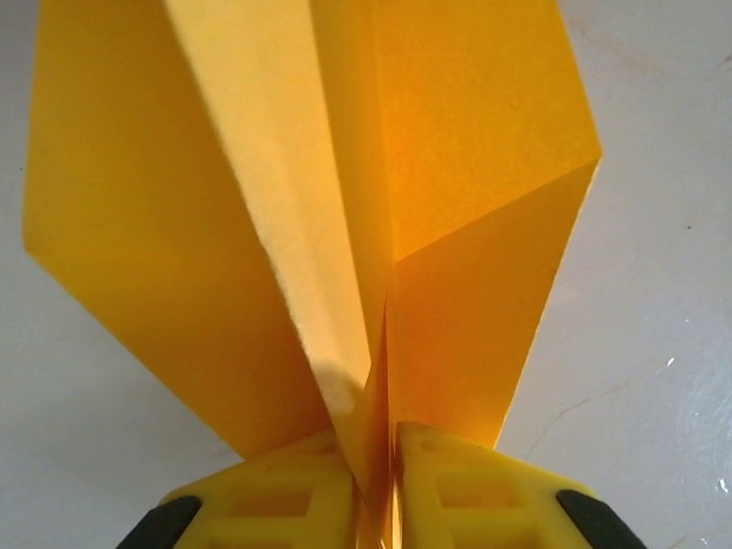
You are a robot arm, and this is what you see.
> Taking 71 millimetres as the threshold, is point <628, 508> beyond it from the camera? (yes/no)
Yes
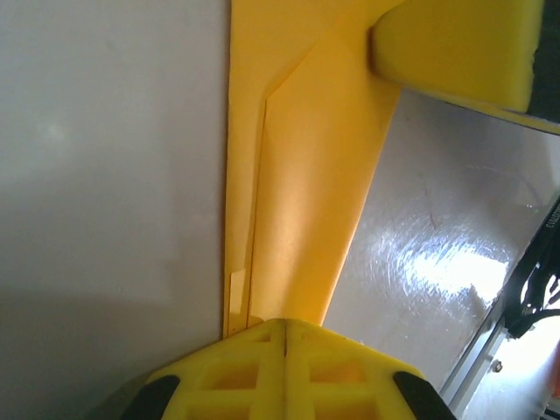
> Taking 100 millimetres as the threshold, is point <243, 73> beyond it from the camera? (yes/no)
No
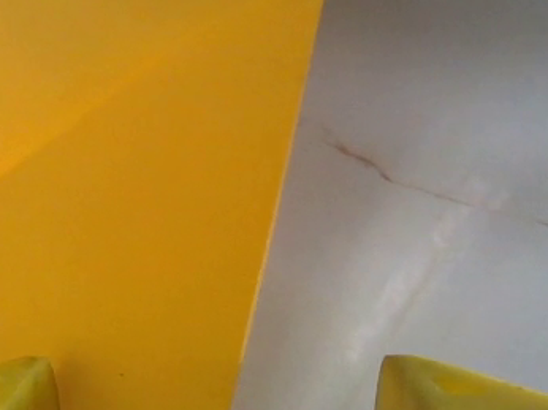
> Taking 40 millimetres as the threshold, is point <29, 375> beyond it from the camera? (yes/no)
Yes
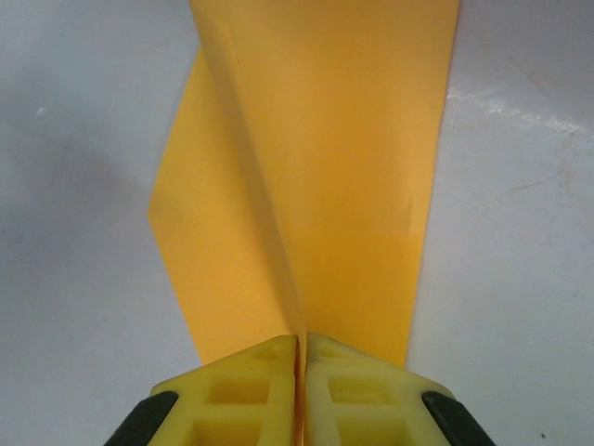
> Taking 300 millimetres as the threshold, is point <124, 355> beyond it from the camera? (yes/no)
No
